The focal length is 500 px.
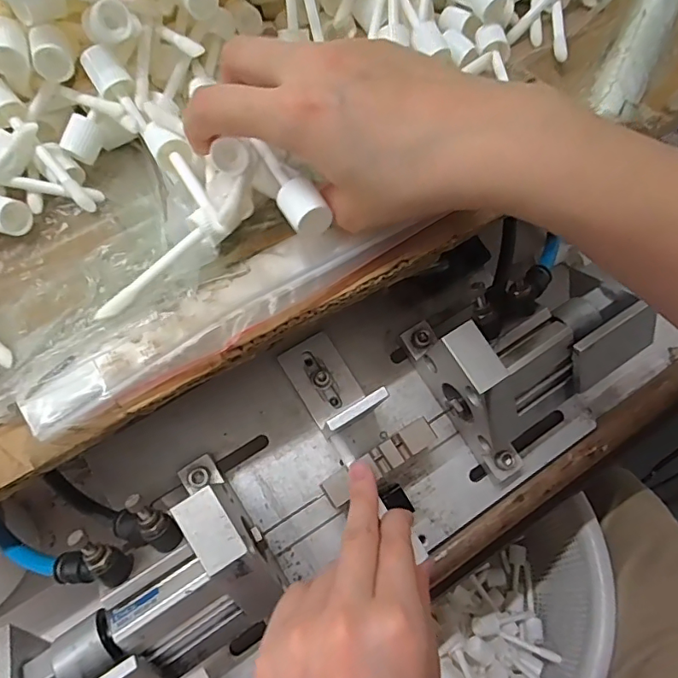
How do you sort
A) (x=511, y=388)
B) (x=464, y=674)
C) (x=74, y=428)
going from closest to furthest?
(x=74, y=428) → (x=511, y=388) → (x=464, y=674)

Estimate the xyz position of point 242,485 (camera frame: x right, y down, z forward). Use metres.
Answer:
(-0.057, 0.088, 0.300)

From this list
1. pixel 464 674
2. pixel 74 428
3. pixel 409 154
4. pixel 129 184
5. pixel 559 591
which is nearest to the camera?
pixel 409 154

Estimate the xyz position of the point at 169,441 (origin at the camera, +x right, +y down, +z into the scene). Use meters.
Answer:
(-0.101, 0.062, 0.304)

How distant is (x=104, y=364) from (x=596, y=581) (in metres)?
0.455

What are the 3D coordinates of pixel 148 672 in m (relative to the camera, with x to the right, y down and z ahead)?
(-0.086, 0.151, 0.225)

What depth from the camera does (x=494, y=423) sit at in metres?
0.265

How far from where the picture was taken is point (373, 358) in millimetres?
327

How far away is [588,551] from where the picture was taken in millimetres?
457

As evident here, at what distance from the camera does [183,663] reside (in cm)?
24.0

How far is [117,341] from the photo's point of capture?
0.748 ft

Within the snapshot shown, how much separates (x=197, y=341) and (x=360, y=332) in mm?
132

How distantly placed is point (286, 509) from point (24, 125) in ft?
0.827

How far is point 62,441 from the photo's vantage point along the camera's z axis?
22.1cm

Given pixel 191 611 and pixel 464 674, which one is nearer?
pixel 191 611

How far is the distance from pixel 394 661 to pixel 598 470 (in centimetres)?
44.0

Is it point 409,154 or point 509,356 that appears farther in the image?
point 509,356

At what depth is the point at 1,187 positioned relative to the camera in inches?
11.00

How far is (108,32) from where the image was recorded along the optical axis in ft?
0.874

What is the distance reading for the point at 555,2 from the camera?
32.7 cm

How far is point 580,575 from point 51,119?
21.73 inches

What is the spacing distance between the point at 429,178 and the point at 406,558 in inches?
6.35

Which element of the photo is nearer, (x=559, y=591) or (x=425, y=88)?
(x=425, y=88)
